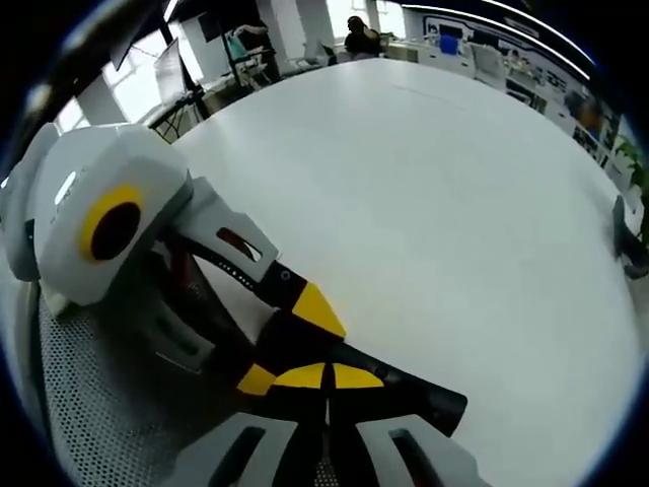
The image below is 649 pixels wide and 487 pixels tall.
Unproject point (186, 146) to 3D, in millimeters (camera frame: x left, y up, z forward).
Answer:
(366, 300, 413)

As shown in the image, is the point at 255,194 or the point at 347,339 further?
the point at 255,194

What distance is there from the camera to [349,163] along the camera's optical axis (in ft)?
0.78

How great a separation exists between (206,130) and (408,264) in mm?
603

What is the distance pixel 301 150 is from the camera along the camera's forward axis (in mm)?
271

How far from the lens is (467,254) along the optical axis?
158 mm

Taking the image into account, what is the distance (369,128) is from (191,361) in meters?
0.35

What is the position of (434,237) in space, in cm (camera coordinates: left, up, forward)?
(-9.6, 2.1, 17.2)

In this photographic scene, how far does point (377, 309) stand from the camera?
0.497 ft

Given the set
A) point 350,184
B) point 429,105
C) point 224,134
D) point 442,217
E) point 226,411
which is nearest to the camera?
point 226,411

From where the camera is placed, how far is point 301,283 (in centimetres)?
12.1

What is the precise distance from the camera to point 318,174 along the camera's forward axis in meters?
0.24

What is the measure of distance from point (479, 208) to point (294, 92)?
553mm

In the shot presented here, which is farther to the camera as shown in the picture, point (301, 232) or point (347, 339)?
point (301, 232)

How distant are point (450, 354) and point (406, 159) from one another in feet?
0.72

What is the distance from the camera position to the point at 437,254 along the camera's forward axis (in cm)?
16.4

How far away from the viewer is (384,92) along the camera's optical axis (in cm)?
37.1

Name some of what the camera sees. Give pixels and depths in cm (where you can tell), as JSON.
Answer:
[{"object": "remote control", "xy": [426, 401], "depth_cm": 9.3}, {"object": "mesh chair", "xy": [91, 406]}, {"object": "white table", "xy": [426, 183], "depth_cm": 20.5}]
